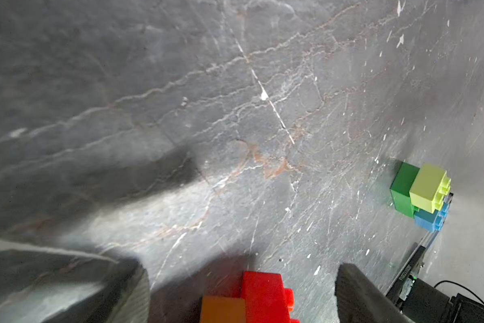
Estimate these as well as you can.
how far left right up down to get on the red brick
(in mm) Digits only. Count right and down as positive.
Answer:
(12, 31)
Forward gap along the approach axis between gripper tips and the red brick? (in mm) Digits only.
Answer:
7
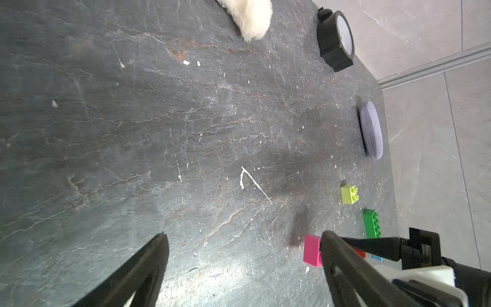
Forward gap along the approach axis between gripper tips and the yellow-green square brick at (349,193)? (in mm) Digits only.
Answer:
219
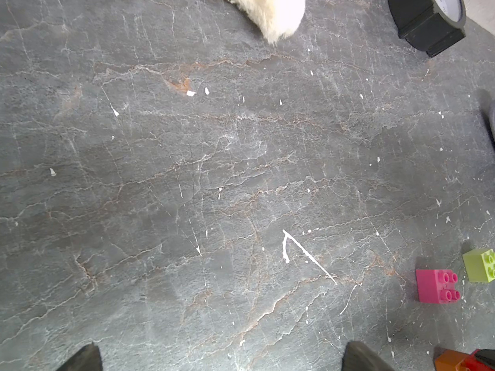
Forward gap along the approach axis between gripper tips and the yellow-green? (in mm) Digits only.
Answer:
191
